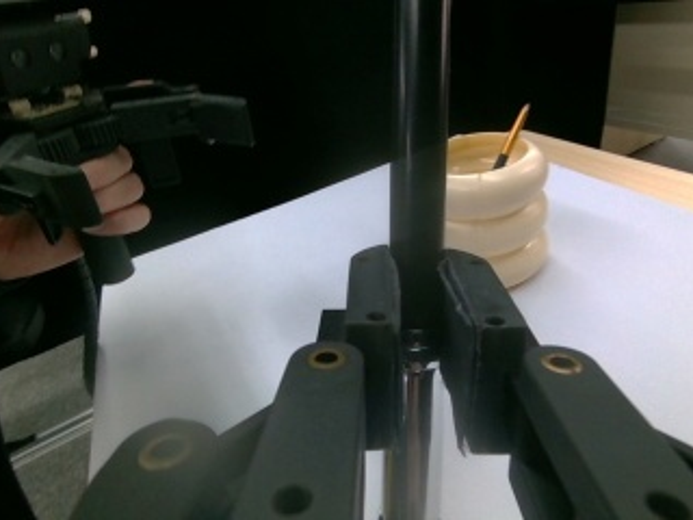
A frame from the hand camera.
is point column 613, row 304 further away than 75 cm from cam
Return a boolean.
False
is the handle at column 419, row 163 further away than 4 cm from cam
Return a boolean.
True
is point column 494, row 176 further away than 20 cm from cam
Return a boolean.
True
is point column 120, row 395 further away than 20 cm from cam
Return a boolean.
True
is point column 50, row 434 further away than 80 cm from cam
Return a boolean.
True
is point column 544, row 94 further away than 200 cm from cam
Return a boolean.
False
